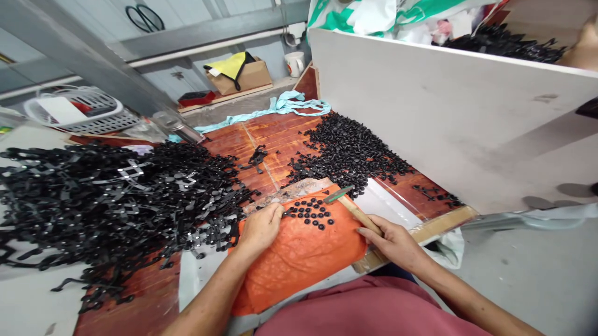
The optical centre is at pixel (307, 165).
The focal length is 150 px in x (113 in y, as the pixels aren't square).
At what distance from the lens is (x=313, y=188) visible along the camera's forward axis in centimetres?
40.1

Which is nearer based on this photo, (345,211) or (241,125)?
(345,211)

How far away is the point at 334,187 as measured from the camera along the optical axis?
1.282 feet

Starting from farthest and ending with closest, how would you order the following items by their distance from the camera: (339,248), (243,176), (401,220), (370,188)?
(243,176) > (370,188) > (401,220) > (339,248)

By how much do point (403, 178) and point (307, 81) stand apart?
61.9 centimetres

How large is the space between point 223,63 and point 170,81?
226mm

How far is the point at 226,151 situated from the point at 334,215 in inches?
19.88

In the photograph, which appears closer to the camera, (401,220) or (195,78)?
(401,220)

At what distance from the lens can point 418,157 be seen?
390 millimetres

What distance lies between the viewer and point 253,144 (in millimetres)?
578

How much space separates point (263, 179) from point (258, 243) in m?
0.252

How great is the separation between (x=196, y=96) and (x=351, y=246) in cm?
81.5

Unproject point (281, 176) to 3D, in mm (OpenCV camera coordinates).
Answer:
(-82, 45, 466)

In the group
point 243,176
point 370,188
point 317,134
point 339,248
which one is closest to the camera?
point 339,248

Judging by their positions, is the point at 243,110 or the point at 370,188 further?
the point at 243,110

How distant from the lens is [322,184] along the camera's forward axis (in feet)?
1.329

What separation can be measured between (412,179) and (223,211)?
0.523m

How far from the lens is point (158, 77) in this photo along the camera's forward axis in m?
0.506

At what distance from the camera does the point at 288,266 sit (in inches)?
11.78

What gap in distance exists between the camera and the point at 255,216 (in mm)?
301

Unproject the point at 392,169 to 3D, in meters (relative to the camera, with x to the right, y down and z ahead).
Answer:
(0.250, 0.012, 0.425)

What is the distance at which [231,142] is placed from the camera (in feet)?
1.979

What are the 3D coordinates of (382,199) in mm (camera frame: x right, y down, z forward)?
(194, 115, 376)
